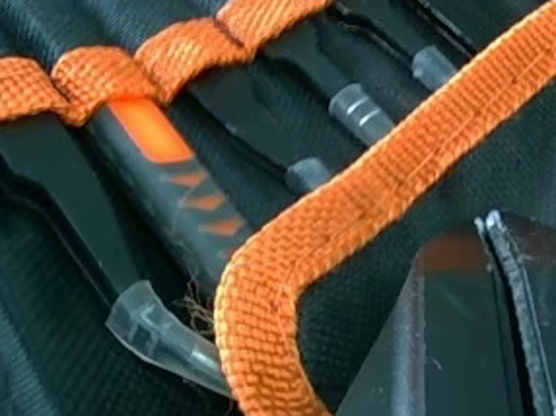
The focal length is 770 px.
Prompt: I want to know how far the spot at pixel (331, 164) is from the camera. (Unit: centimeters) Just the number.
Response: 11.1

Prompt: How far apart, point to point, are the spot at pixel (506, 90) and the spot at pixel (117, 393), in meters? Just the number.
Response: 0.067

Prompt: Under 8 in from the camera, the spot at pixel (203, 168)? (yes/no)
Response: Yes

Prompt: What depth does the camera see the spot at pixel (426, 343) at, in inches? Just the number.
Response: 2.6

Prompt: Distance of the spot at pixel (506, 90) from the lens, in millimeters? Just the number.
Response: 110

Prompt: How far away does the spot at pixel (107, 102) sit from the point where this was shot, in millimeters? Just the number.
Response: 112

